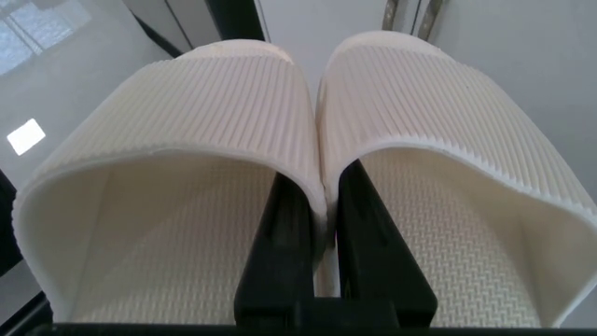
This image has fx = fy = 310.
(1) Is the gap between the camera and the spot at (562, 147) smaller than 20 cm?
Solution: No
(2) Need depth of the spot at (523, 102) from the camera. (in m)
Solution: Approximately 0.309 m
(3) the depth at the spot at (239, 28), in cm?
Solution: Approximately 73.6 cm
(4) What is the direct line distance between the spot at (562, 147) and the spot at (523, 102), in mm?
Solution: Approximately 65 mm
